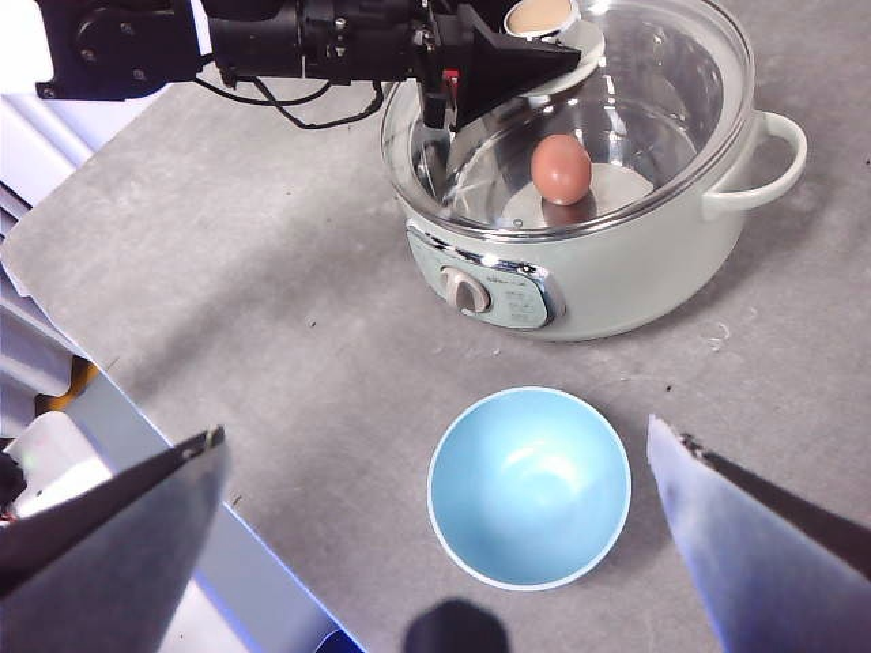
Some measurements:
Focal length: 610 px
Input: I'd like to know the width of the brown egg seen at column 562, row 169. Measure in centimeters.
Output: 4.2cm
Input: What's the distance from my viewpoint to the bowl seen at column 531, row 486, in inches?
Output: 15.8in
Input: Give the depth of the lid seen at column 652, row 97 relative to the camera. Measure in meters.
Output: 0.452m
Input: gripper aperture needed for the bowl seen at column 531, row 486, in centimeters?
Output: 11.8cm
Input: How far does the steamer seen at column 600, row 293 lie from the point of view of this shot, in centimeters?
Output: 38.1cm
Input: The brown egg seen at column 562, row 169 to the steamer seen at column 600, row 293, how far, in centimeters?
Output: 10.6cm
